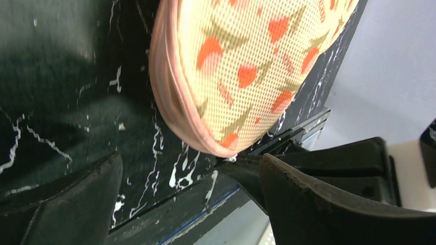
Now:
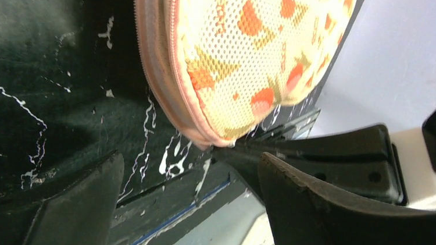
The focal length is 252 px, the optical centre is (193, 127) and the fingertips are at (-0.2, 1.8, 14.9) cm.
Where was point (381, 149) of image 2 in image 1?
[376, 164]
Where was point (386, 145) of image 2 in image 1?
[381, 159]
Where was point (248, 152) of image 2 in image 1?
[248, 167]
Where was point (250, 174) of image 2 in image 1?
[253, 185]
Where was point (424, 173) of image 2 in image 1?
[418, 188]
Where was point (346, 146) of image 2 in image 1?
[342, 160]
